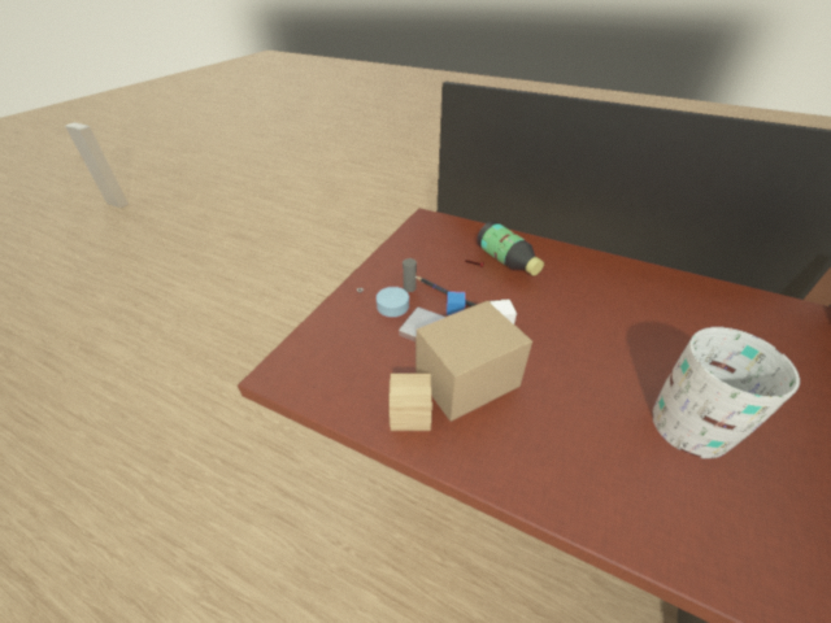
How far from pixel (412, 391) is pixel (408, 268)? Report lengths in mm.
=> 263 mm
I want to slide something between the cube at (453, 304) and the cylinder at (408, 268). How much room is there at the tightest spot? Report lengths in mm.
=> 69 mm
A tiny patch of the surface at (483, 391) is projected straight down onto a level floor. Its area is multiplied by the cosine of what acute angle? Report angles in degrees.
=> 90°
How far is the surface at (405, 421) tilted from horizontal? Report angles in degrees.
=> 90°
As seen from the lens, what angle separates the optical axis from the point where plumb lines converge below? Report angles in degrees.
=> 48°
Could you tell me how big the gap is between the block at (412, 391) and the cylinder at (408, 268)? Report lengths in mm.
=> 234 mm
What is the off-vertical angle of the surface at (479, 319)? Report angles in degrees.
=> 90°
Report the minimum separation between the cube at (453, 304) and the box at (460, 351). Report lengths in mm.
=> 71 mm
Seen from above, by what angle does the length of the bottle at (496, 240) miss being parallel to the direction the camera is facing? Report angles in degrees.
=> 33°
